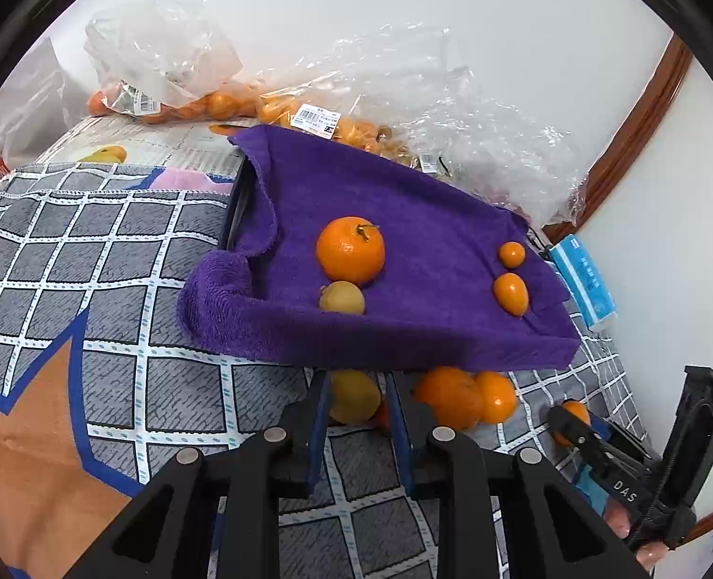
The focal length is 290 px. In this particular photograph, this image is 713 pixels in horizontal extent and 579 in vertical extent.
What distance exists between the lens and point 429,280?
22.8 centimetres

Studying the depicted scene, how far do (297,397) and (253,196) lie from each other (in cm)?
13.1

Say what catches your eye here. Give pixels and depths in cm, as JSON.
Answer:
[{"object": "purple towel-lined tray", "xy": [410, 204], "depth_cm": 30.3}, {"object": "mandarin", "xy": [350, 249], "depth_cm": 16.2}, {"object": "small yellow fruit", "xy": [342, 298], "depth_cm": 15.0}]

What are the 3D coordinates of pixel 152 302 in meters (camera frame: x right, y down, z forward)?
(-0.104, 0.005, 0.121)

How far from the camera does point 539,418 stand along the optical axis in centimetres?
18.5

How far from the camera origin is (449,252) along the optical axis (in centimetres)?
27.4

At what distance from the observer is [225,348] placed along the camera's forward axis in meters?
0.121

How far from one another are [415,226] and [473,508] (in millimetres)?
257

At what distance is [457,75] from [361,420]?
19.46 inches

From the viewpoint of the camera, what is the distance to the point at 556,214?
0.477m

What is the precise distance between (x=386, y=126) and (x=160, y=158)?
28.5 centimetres

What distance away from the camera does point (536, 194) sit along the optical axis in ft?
1.482

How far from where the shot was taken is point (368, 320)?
0.428 feet

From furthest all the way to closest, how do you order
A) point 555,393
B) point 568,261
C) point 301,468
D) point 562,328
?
1. point 568,261
2. point 562,328
3. point 555,393
4. point 301,468

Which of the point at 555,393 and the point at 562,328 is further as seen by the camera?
the point at 562,328

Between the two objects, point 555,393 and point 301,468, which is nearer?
point 301,468

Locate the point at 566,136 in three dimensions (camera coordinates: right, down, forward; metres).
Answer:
(0.251, -0.190, 0.243)

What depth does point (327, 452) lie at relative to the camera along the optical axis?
115 mm
